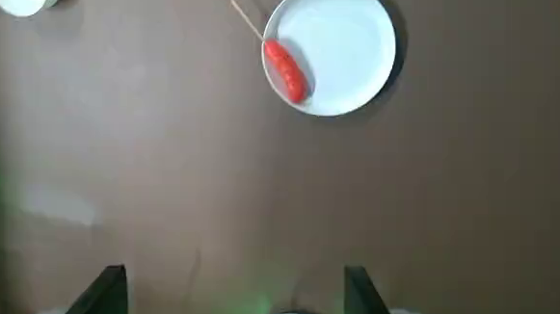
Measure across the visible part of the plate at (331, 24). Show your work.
Actual size ≈ 15.3 cm
Edge pixels: (285, 48), (395, 48)
Size in pixels = 395 − 285 = 110 px
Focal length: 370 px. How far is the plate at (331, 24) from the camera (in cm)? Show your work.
Depth = focal length × actual size ÷ size in pixels = 370 × 15.3 ÷ 110 = 51.5 cm
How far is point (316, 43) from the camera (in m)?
0.539
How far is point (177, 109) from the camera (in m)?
0.627
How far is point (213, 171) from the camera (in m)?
0.649
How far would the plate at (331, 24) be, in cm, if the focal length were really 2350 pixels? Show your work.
Depth = focal length × actual size ÷ size in pixels = 2350 × 15.3 ÷ 110 = 326.9 cm
